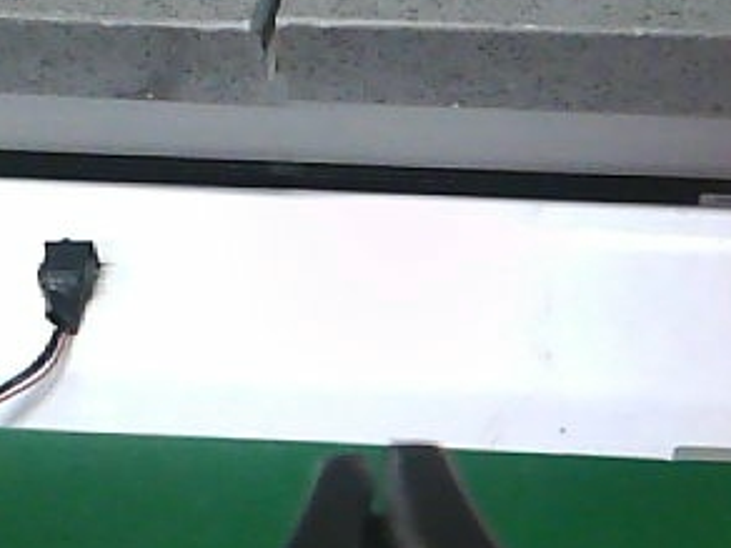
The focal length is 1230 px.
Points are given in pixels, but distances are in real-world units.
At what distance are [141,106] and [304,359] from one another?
13.2 centimetres

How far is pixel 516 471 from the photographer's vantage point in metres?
0.350

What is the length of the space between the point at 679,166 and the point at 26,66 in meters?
0.269

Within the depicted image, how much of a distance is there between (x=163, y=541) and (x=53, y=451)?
0.046 meters

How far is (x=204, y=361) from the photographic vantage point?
1.551 feet

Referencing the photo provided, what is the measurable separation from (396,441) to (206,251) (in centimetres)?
13.2

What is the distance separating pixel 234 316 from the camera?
48.8cm

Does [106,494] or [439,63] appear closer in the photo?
[106,494]

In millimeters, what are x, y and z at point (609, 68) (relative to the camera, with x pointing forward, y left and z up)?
(457, -91, 77)

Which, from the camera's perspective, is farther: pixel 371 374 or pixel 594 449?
pixel 371 374

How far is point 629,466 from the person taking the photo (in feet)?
1.143

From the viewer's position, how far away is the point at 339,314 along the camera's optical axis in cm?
48.6

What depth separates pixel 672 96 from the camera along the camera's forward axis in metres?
0.463

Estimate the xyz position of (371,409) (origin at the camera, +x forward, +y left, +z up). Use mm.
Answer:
(453, -2, -49)

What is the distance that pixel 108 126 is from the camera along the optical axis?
52.7 cm

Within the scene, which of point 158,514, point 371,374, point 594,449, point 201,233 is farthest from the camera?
point 201,233

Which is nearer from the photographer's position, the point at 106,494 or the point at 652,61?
the point at 106,494

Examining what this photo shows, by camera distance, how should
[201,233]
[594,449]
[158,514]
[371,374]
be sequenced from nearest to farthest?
[158,514], [594,449], [371,374], [201,233]

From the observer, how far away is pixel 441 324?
1.570 ft

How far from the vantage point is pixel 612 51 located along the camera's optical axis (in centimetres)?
45.0

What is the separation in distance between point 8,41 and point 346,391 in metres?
0.189

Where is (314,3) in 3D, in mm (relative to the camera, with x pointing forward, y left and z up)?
(467, 20, 103)

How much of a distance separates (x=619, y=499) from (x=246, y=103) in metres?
0.231
